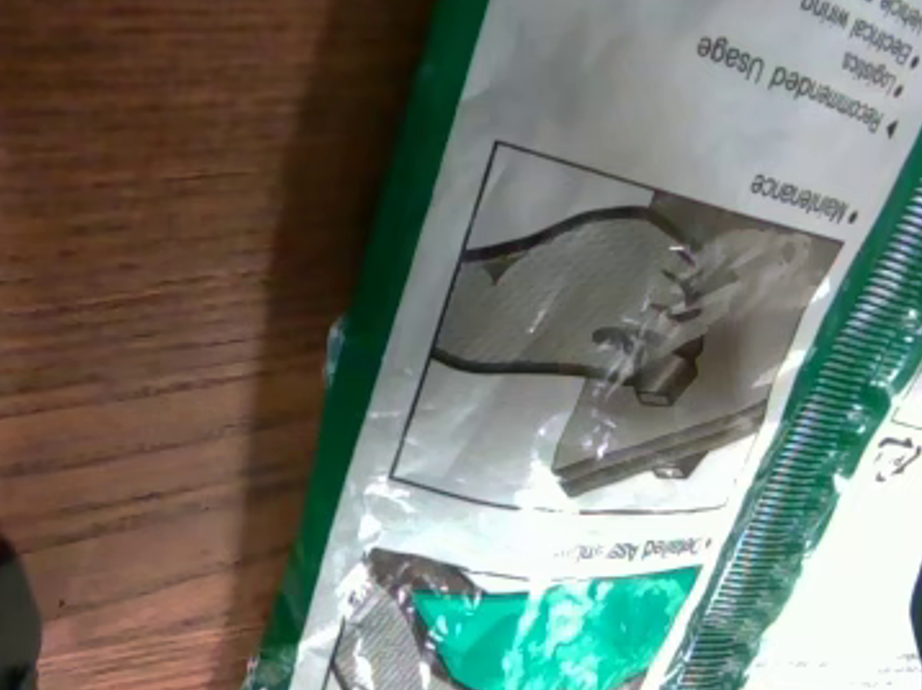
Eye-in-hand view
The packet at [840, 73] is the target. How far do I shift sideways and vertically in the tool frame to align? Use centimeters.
4.5 cm to the right, 5.3 cm up
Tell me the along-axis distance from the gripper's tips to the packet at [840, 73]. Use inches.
1.0 in
